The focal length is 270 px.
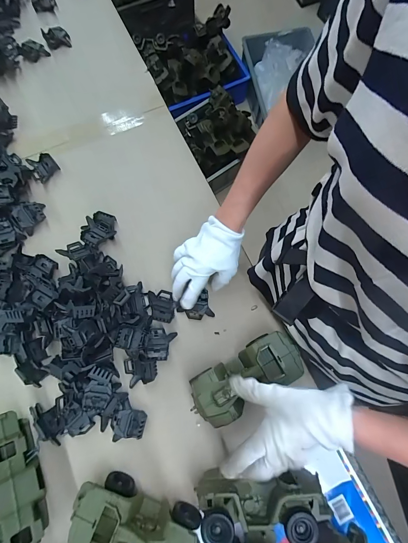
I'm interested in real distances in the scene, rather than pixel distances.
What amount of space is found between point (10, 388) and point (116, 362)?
188 millimetres

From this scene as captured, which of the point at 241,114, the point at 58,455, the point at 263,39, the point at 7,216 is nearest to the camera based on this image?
the point at 58,455

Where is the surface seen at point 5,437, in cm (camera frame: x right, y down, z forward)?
(-29.6, 24.8, 40.8)

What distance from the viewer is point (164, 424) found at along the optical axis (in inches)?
18.29

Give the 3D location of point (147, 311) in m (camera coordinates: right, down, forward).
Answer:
(-0.105, 0.074, 0.504)

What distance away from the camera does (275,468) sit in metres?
0.327

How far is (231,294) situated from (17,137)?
0.569 m

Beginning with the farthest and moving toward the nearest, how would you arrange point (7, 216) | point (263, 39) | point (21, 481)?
point (263, 39) > point (7, 216) > point (21, 481)

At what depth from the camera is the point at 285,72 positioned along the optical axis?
132.6cm

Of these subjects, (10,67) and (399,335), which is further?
(10,67)

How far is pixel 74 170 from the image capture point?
575mm

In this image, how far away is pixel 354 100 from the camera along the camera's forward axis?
8.52 inches

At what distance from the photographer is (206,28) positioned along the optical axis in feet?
4.044

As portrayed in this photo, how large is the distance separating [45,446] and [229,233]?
0.463 m

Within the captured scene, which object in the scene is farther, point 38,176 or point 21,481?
point 38,176

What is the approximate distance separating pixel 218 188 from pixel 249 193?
88.0cm

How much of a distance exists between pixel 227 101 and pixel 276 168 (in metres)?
0.868

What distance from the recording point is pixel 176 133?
615 mm

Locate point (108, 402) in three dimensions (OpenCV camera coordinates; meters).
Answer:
(-0.159, 0.218, 0.455)

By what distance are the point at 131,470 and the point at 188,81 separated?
4.680ft

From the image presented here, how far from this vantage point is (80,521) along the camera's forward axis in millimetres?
372

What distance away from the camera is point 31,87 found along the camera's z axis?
0.646 metres

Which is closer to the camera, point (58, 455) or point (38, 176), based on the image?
point (58, 455)
